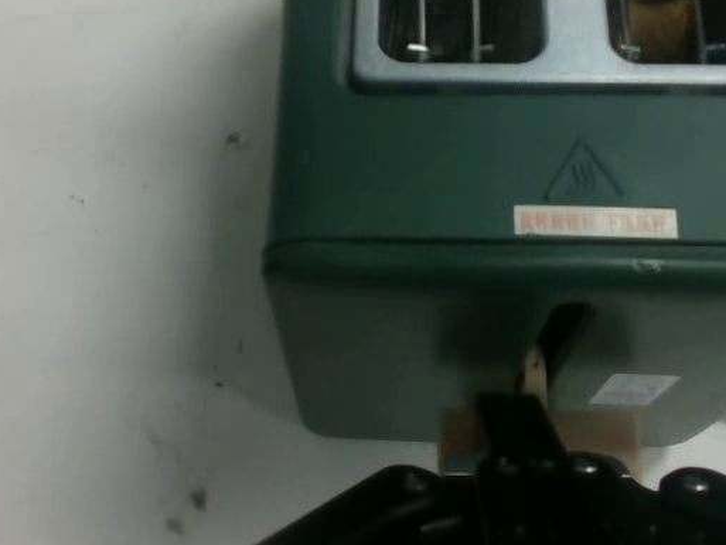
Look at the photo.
<question>Between the spot at pixel x=602, y=142 and the spot at pixel x=699, y=415, how much farther out is the latter?</question>
<answer>0.083 m</answer>
<question>Between the spot at pixel x=585, y=191 and the spot at pixel x=146, y=6, how much farther out is the latter?</question>
<answer>0.225 m</answer>
<question>Between the spot at pixel x=453, y=262 and the spot at pixel x=99, y=241, how much farther out is the latter?</question>
<answer>0.181 m</answer>
